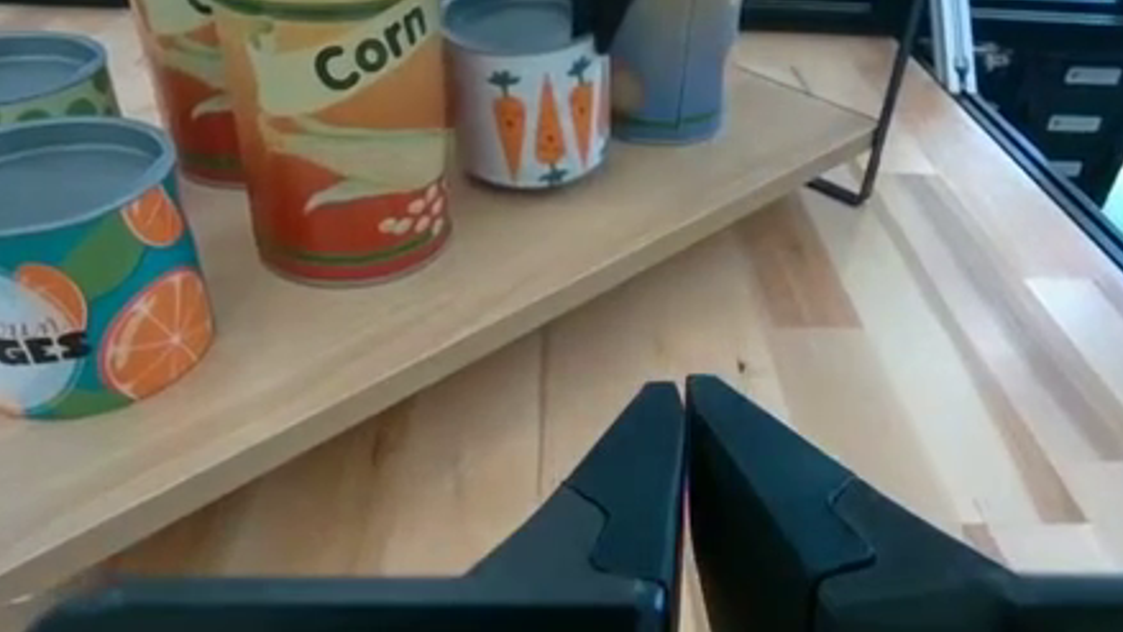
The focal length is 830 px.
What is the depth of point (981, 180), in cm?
45.2
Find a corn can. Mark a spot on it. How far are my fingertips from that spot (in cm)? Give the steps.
Where the fingertips would meet: pixel (678, 414), depth ≈ 11.0 cm
Corn can: pixel (331, 98), depth ≈ 23.4 cm
Ahead = object depth - fingertip depth = 23.4 - 11.0 = 12.4 cm
Right of the fingertips ≈ -8.6 cm
Down from the fingertips ≈ -6.7 cm
Distance = sqrt(ahead^2 + right^2 + down^2) = sqrt(12.4^2 + (-8.6)^2 + (-6.7)^2) = 16.5 cm
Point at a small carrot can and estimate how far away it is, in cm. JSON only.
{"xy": [535, 85], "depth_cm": 29.5}
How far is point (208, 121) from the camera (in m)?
0.301
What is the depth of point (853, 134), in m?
0.392
